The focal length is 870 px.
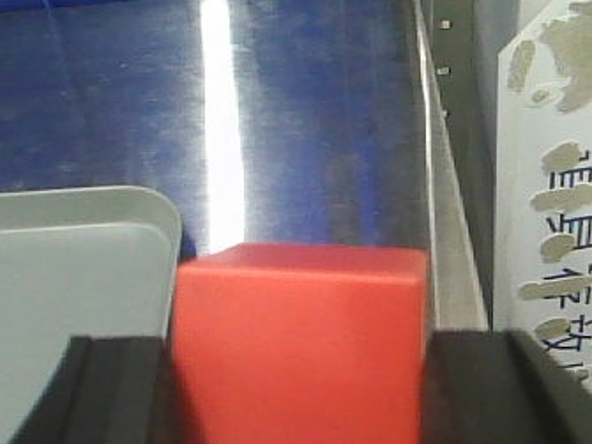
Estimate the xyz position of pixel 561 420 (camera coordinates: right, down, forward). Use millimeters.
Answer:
(26, 19, 89)

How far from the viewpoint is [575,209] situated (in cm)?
99.1

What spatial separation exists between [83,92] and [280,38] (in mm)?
121

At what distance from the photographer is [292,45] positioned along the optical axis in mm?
521

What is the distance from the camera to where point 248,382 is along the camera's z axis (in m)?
0.111

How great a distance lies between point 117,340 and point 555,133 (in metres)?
0.863

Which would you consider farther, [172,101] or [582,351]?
[582,351]

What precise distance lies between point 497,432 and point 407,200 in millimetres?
328

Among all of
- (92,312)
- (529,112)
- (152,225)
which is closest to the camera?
(92,312)

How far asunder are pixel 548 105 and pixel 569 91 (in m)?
0.025

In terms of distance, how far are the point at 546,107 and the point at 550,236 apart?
189mm

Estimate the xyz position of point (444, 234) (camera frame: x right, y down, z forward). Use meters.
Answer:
(0.068, 0.005, 0.401)

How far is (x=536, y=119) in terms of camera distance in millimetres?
899

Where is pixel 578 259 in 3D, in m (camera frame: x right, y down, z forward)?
(0.336, 0.043, 1.049)

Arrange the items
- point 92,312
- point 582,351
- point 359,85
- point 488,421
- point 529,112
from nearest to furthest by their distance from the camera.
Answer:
point 488,421, point 92,312, point 359,85, point 529,112, point 582,351

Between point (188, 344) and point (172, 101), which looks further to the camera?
point (172, 101)

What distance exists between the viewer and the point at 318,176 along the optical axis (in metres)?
0.438

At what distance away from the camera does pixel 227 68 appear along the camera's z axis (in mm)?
512

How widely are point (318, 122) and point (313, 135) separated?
1.0 cm

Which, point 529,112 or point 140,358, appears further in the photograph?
point 529,112

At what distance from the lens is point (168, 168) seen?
0.456 metres

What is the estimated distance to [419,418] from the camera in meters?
0.109

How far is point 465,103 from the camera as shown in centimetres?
83.5
